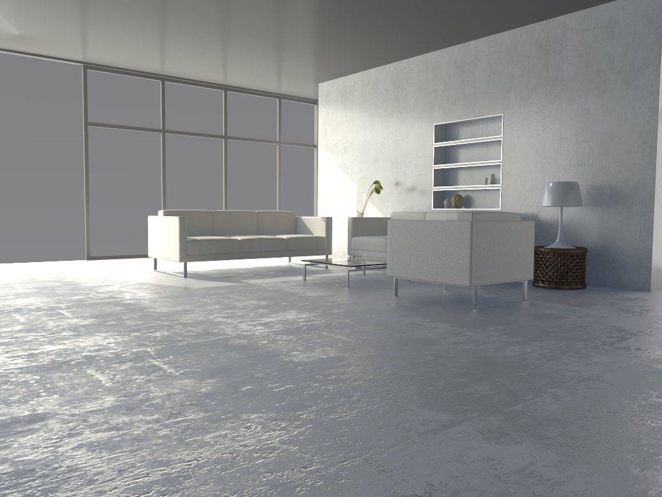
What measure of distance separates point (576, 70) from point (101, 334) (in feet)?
15.2

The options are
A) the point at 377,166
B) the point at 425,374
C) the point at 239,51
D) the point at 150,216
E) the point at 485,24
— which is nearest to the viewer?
the point at 425,374

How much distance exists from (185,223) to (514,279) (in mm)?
3088

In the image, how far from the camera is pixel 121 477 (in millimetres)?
1388

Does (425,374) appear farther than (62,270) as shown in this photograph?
No

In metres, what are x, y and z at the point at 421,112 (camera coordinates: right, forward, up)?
(1.07, 6.77, 1.61)

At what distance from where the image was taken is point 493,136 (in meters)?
6.25

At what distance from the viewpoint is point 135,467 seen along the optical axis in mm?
1441

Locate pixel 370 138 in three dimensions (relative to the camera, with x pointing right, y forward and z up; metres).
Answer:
(0.52, 7.47, 1.44)

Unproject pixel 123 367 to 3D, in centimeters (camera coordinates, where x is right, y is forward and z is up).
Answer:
(-86, 236, -49)

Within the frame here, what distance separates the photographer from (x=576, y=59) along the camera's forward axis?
5.27 m

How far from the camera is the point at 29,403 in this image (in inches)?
75.3

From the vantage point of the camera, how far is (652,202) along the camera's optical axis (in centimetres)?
480

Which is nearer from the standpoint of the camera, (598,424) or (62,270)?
(598,424)

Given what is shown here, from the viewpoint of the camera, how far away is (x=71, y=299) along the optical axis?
13.6 feet

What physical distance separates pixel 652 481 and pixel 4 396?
200 centimetres

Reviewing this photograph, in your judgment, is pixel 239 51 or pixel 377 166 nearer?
pixel 239 51

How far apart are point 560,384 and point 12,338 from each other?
8.40 ft

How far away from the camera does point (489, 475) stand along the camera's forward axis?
141 centimetres

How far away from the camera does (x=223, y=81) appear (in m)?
8.23

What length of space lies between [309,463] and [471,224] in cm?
261

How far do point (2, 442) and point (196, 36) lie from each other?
17.5 feet

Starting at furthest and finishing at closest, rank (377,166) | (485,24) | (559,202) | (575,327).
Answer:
(377,166), (485,24), (559,202), (575,327)
